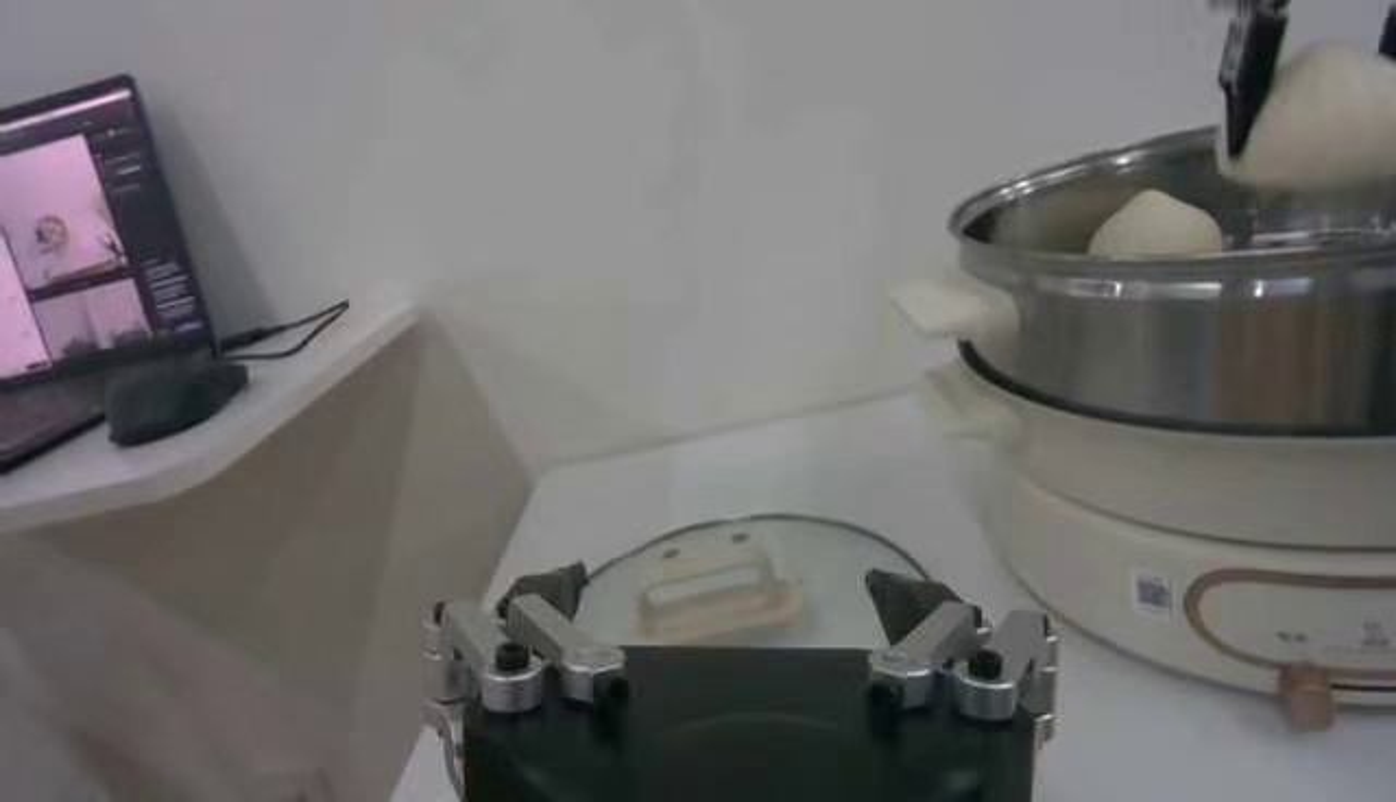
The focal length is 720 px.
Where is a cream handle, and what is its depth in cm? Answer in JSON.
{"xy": [971, 417], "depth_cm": 38.0}
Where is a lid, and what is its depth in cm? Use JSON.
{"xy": [744, 580], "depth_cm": 43.3}
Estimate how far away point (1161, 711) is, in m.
0.340
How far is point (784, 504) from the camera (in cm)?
58.6
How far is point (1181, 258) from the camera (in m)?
0.265
